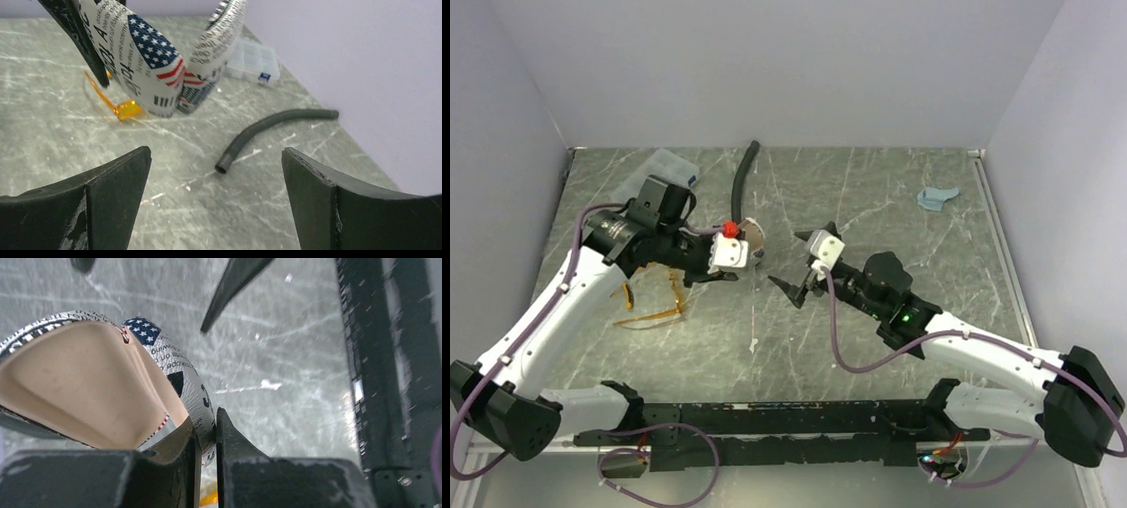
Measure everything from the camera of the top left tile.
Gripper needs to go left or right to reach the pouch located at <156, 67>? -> Left
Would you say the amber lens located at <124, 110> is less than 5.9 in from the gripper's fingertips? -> No
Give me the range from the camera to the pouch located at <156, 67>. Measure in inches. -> 4.4 in
